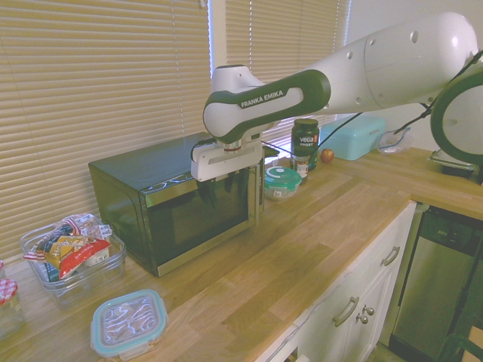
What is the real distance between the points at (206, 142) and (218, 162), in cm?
5.8
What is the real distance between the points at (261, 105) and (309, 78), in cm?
9.0
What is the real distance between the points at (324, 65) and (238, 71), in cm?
23.2
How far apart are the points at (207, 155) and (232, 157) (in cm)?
7.8
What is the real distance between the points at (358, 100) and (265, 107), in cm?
14.2
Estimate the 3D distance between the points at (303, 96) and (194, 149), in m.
0.31
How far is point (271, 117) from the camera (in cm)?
49.1
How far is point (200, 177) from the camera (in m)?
0.70
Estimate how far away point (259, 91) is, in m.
0.49
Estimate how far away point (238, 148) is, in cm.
72.7
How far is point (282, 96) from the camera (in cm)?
46.7
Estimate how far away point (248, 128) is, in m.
0.53
